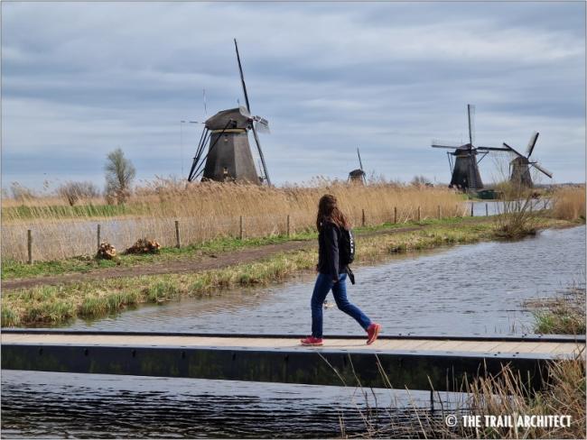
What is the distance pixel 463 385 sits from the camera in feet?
26.0

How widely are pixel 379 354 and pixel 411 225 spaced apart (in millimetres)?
26988

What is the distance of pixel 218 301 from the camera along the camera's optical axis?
16031 mm

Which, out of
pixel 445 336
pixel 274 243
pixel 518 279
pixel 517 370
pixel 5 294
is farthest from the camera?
pixel 274 243

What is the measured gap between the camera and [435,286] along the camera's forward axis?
18.0 meters

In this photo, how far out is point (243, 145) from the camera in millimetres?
41844

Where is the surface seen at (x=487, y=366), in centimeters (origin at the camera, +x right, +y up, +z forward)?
(184, -139, 782)

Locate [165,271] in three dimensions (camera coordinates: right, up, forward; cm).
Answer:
(-290, -118, 1866)

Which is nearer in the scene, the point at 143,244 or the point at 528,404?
the point at 528,404

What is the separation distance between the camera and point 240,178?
135 ft

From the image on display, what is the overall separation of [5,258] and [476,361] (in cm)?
1374

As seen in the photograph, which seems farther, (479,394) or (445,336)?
(445,336)

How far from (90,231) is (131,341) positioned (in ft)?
37.9

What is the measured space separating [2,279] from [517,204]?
21.2 m

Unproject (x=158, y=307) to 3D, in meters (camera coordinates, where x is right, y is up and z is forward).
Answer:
(-2.52, -1.63, 15.36)

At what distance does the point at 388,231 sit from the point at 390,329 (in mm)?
19226

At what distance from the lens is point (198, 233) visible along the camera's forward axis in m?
23.9

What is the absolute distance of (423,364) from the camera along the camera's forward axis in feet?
26.2

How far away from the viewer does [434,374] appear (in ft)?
26.1

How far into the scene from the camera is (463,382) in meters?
7.84

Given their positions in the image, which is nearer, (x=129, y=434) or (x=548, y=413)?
(x=548, y=413)

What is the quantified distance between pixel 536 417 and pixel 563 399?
548mm

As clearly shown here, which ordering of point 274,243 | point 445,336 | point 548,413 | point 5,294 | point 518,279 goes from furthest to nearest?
point 274,243
point 518,279
point 5,294
point 445,336
point 548,413
